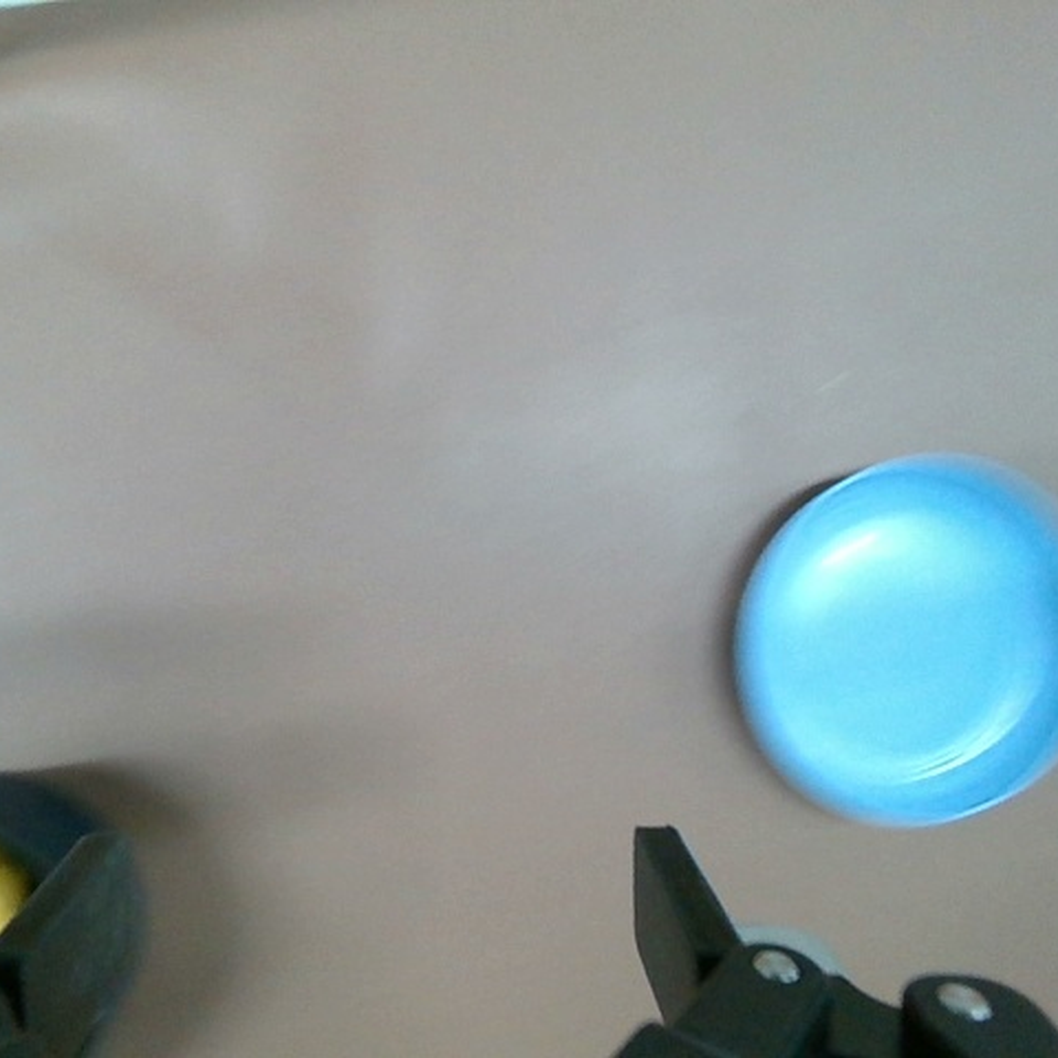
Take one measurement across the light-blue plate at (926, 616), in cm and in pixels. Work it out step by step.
Physical size ≈ 19.8 cm
Opposite edges: (842, 480), (1000, 798)
Apparent size = √((1000 - 842)² + (798 - 480)²) = 355 px
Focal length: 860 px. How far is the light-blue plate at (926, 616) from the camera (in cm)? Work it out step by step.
Distance from the camera = focal length × physical size / apparent size = 860 × 19.8 / 355 = 48.0 cm
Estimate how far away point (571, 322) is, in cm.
47.3
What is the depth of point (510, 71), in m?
0.470
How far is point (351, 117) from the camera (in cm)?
46.4
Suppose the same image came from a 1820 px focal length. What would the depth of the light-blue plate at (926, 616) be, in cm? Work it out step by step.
Distance from the camera = focal length × physical size / apparent size = 1820 × 19.8 / 355 = 101.5 cm
